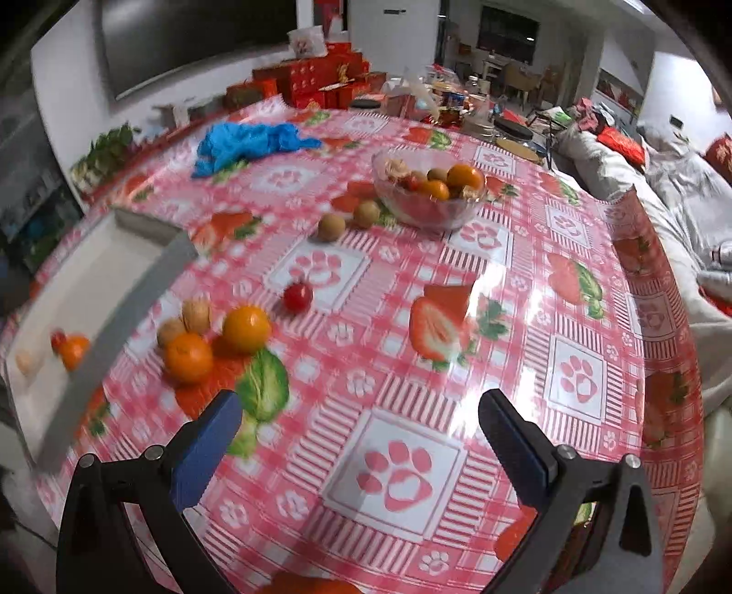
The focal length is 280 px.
[INFO] the orange at (189, 357) camera distance: 16cm
[INFO] point-to-point distance the tomato at (298, 295)–the orange at (189, 357): 9cm
